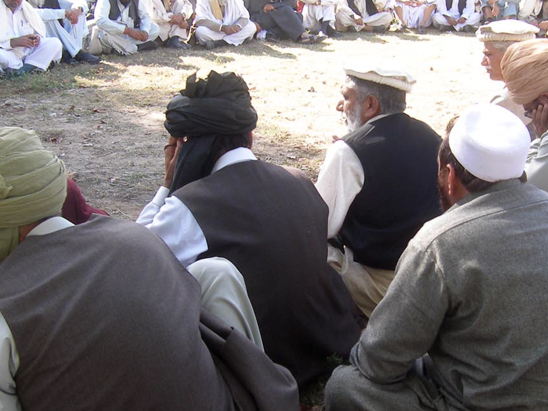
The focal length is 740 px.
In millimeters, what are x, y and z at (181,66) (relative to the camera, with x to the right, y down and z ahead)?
(-1151, -1745, 9303)

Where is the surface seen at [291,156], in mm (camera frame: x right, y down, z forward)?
(146, -391, 5906)

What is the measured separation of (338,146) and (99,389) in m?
1.70

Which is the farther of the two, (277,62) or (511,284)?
(277,62)

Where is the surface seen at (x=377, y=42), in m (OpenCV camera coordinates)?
(1.62, -2.55, 11.44)

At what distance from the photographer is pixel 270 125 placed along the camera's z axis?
669 centimetres

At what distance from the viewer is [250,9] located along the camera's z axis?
11414 mm

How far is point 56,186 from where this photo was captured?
1.91 metres

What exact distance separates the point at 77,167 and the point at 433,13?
8968 millimetres

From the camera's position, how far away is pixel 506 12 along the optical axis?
13.5 m

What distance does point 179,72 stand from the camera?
8.97 m

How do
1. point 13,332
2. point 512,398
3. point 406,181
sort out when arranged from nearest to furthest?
point 13,332 → point 512,398 → point 406,181

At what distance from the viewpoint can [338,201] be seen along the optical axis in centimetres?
320

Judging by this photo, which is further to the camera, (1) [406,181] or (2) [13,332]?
(1) [406,181]

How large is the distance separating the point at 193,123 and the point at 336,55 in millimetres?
7703

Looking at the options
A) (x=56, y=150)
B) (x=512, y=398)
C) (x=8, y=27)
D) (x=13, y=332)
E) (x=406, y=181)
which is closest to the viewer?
(x=13, y=332)

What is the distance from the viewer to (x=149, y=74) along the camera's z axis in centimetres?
889

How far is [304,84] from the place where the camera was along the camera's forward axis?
8278 millimetres

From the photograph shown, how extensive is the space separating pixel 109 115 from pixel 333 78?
281 cm

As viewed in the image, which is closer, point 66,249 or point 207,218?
point 66,249

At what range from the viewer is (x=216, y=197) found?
8.57 ft

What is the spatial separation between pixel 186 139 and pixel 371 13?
10.3 metres

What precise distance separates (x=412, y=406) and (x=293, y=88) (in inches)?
240
